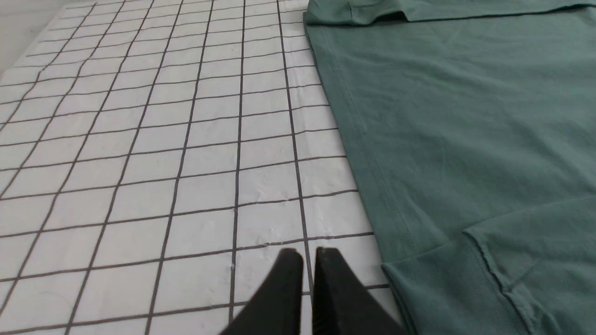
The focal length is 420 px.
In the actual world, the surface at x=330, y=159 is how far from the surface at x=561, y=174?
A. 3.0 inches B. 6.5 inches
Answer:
B.
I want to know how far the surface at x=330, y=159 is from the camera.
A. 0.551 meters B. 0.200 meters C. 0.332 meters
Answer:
C.
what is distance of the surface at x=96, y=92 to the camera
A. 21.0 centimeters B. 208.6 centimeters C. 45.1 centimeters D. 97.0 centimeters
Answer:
C.
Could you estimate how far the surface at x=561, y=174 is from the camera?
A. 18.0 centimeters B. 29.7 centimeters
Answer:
B.
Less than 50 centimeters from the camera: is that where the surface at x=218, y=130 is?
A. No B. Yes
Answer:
B.
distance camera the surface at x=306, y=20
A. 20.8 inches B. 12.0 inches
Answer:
A.
